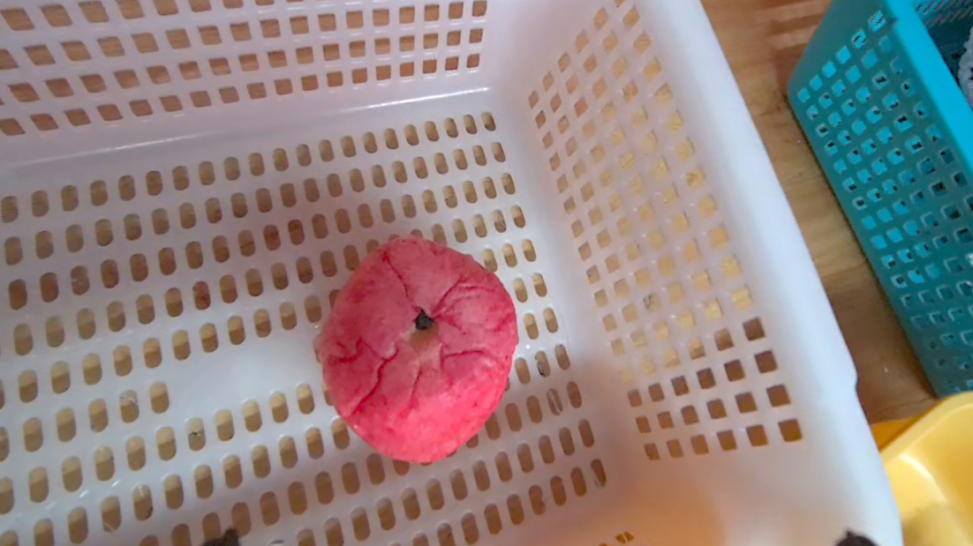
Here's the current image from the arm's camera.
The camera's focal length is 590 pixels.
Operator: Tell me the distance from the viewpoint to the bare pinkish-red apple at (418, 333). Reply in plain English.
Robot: Roughly 18.4 centimeters from the viewpoint.
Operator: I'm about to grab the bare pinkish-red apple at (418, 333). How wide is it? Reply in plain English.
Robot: Around 6.1 centimeters across.
